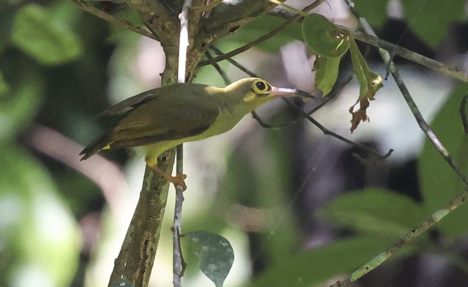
> Find the distance between the thin twig located at column 310, row 119 and the green leaf located at column 376, row 213.
156 mm.
> How wide must the gripper open to fit around the green leaf located at column 376, row 213?
50 mm.
> So how long's the green bird located at column 182, row 117?
168 mm.
